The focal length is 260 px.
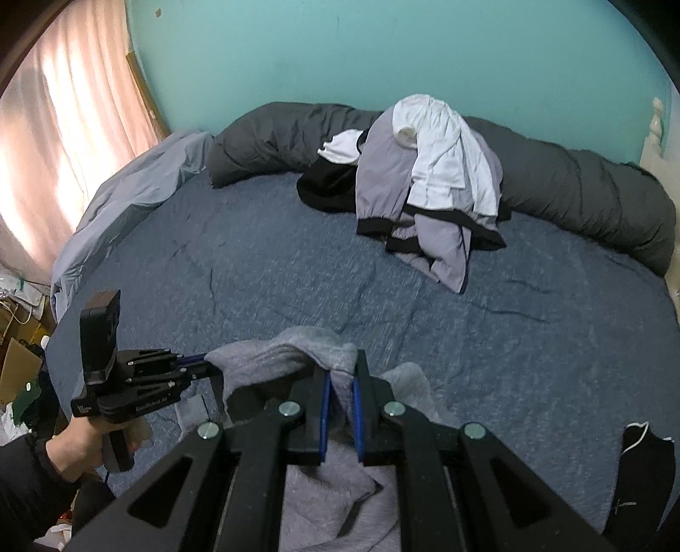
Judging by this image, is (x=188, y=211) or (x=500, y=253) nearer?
(x=500, y=253)

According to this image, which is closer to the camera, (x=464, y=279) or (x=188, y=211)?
(x=464, y=279)

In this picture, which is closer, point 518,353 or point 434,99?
point 518,353

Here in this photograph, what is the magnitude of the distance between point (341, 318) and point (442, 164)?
1.367 ft

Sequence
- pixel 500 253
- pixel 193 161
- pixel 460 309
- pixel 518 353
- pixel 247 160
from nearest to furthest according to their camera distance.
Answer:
pixel 518 353 < pixel 460 309 < pixel 500 253 < pixel 247 160 < pixel 193 161

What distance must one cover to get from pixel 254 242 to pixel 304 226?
0.138m

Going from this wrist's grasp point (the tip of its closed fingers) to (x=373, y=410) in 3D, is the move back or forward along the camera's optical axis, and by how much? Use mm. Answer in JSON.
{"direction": "back", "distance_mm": 50}

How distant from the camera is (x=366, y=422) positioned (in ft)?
0.247

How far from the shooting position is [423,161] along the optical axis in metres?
0.528

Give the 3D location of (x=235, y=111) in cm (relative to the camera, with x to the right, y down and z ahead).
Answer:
(-56.2, -96.2, 107.2)

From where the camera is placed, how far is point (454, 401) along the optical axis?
351mm

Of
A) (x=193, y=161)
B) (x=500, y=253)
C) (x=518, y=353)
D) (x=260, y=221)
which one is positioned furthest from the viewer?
(x=193, y=161)

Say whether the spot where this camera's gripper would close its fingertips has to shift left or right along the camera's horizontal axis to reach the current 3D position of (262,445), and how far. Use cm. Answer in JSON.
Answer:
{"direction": "left", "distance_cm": 2.3}

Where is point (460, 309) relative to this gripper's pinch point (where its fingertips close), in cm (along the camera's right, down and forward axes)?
(22.4, 0.0, 32.2)

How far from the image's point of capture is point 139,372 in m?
0.205

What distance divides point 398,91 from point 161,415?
121.3 centimetres

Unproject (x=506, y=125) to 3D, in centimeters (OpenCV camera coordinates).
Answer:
(60.5, -60.4, 66.4)

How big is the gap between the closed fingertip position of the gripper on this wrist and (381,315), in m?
0.346

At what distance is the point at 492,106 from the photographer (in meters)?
0.638

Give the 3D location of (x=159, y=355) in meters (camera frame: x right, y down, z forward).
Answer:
(-0.204, 0.073, 0.236)

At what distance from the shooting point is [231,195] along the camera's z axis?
83.1cm

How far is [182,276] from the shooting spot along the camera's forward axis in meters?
0.601

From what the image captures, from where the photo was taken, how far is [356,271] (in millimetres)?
540

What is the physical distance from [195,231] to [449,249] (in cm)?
73.1

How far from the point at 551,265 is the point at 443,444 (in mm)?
640

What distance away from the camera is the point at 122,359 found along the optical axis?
207 mm

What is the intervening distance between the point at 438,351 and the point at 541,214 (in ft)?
1.733
